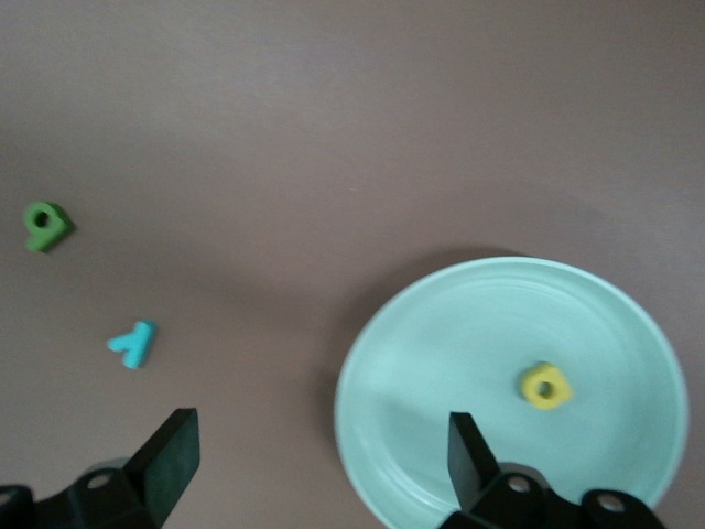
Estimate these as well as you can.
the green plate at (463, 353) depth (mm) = 264
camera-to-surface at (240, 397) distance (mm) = 289
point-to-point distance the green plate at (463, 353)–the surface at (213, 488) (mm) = 203
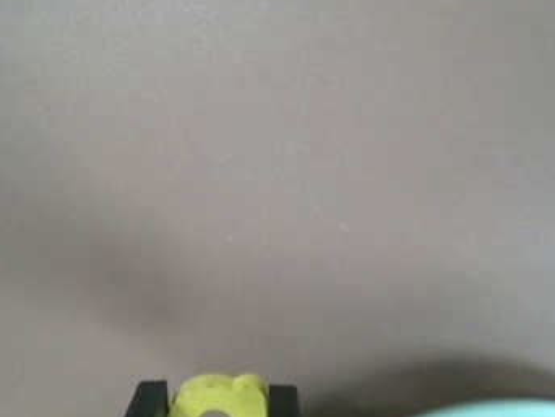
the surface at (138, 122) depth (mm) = 222
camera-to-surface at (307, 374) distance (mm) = 232
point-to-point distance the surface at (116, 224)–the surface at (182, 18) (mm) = 77
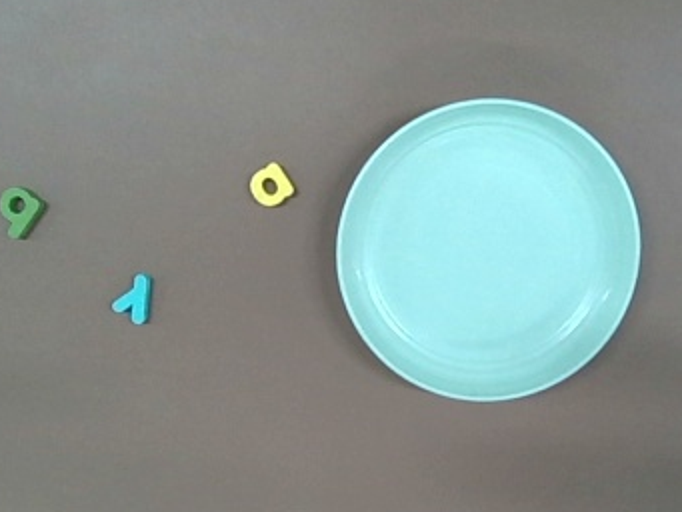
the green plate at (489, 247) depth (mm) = 522
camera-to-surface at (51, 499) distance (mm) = 575
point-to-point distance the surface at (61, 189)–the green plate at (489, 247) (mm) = 293
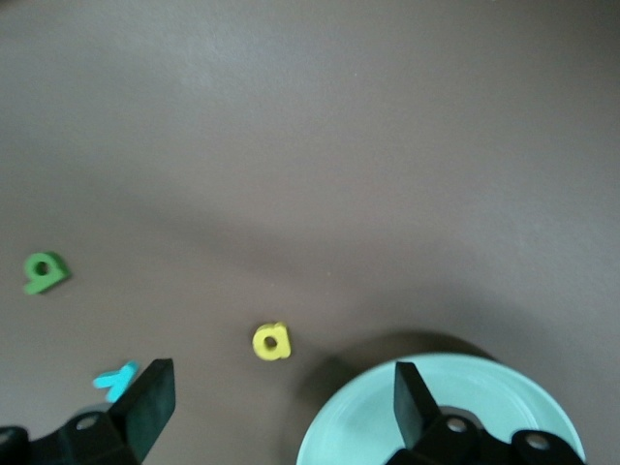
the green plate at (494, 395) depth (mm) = 263
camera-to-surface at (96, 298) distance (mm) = 274
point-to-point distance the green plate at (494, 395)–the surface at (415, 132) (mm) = 192
